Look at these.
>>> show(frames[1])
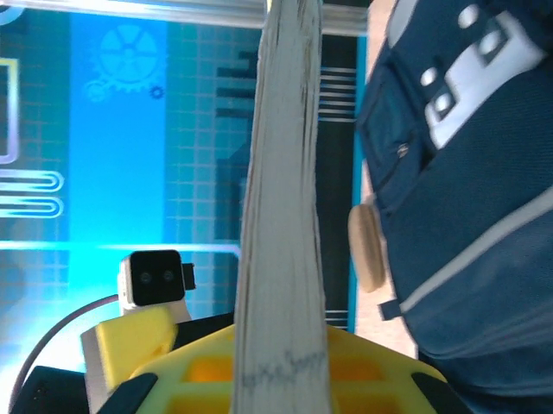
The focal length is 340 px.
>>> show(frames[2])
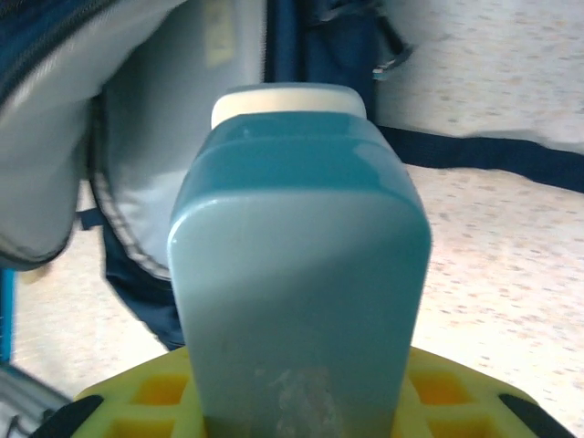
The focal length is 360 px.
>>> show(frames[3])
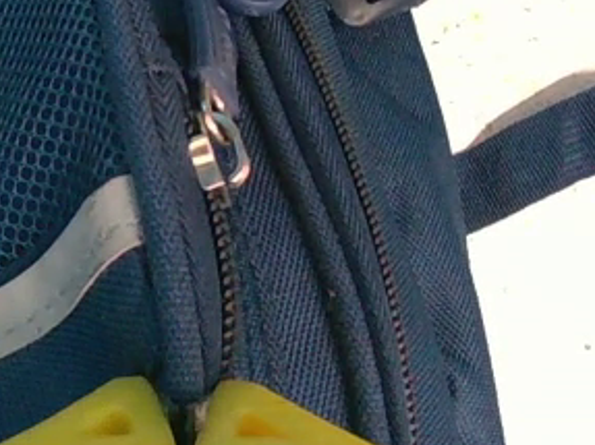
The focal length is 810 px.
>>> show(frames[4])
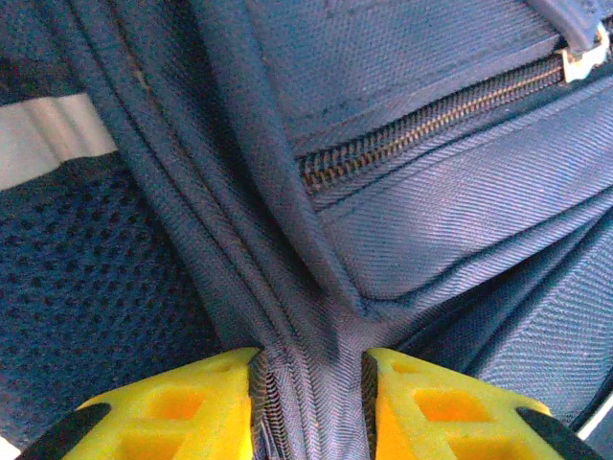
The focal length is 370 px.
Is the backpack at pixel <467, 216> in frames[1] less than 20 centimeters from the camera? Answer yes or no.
No.
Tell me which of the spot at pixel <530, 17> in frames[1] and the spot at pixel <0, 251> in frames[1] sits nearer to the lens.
The spot at pixel <530, 17> in frames[1].
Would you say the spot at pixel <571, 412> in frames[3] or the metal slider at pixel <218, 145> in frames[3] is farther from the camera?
The spot at pixel <571, 412> in frames[3].
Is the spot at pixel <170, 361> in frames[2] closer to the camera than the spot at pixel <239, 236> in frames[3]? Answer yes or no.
Yes.
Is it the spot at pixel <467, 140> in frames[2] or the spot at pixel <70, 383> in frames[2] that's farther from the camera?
The spot at pixel <70, 383> in frames[2].
